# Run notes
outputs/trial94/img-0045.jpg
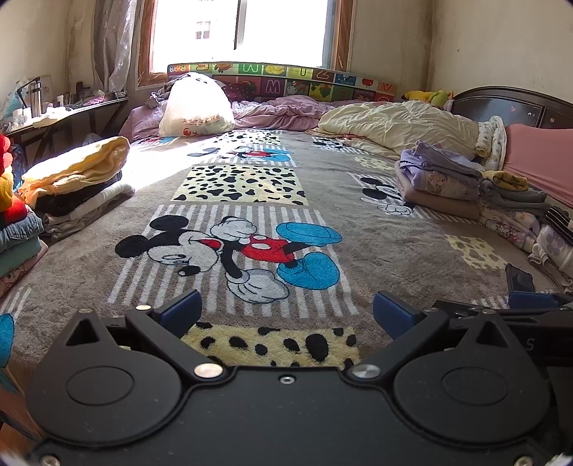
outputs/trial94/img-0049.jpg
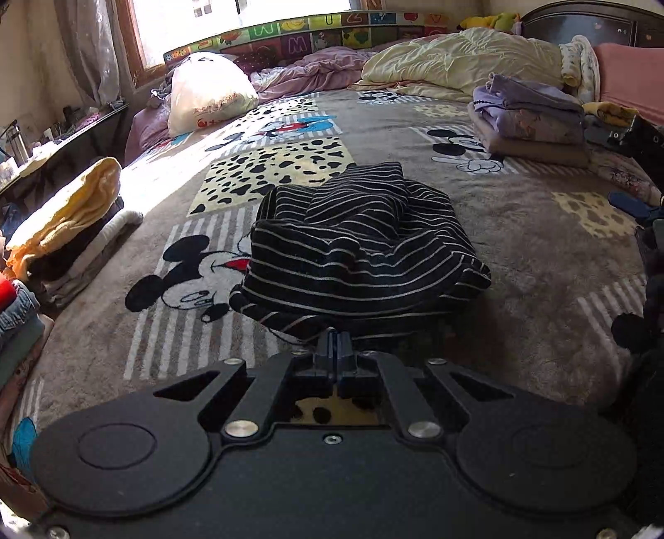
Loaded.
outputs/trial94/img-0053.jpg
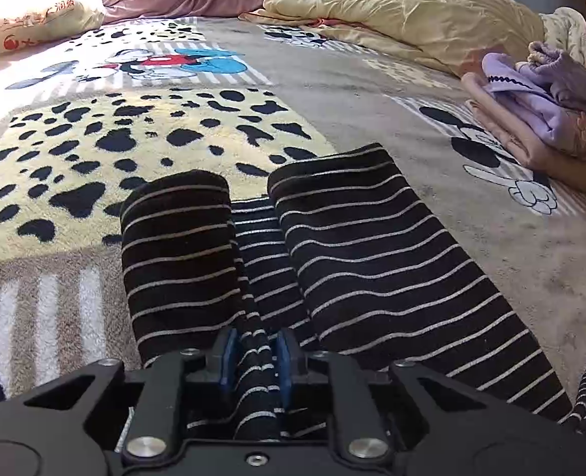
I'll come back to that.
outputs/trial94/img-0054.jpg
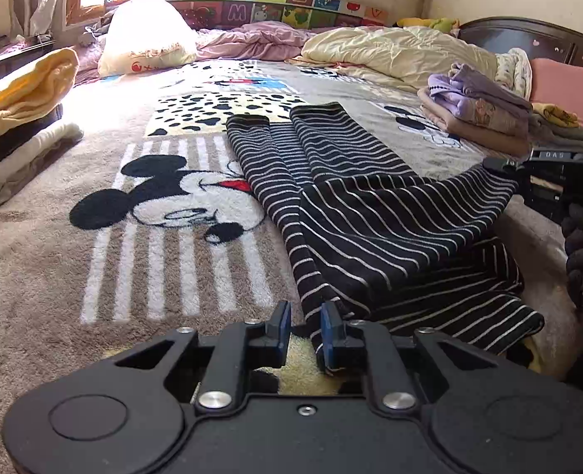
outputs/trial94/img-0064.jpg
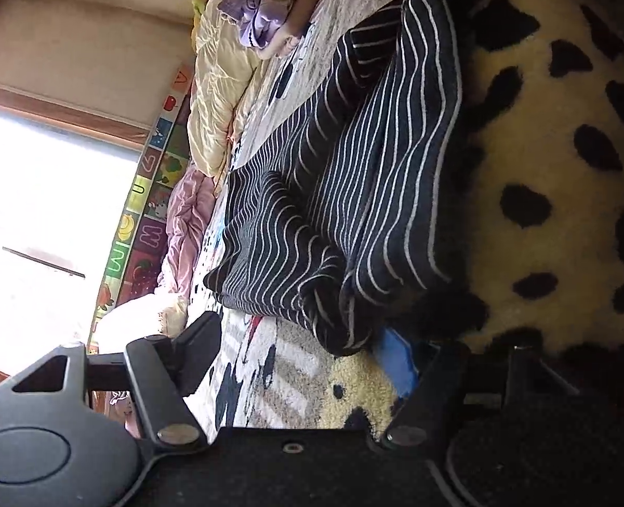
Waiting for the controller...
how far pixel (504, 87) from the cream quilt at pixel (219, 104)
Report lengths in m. 1.171
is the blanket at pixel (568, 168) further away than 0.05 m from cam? Yes.
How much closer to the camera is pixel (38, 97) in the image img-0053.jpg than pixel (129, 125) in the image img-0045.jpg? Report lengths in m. 0.919
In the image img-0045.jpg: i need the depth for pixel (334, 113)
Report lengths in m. 1.314
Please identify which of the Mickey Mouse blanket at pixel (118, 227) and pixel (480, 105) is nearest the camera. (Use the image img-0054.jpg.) Mickey Mouse blanket at pixel (118, 227)
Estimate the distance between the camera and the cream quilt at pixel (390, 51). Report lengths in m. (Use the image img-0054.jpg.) 0.957
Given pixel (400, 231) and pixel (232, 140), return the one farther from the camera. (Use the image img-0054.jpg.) pixel (232, 140)
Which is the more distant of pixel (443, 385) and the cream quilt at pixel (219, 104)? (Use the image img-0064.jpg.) cream quilt at pixel (219, 104)
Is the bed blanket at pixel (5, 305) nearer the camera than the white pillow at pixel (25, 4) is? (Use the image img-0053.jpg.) Yes.
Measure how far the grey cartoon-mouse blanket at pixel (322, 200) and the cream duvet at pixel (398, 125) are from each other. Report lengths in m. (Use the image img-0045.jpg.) 0.718
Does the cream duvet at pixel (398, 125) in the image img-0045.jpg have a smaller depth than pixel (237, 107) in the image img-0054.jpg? No.
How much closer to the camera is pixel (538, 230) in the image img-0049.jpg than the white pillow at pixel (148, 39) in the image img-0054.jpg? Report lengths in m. 0.529
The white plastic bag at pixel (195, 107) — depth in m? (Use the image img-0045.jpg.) 1.160
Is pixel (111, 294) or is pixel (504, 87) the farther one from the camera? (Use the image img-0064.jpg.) pixel (111, 294)
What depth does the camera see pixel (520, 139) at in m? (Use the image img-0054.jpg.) 0.556
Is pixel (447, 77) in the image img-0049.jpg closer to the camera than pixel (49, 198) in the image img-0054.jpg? No.
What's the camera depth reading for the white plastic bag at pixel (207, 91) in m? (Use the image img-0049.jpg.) 1.004
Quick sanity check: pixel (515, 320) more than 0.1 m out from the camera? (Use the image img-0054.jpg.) Yes.
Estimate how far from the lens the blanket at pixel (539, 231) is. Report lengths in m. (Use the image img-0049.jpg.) 0.341
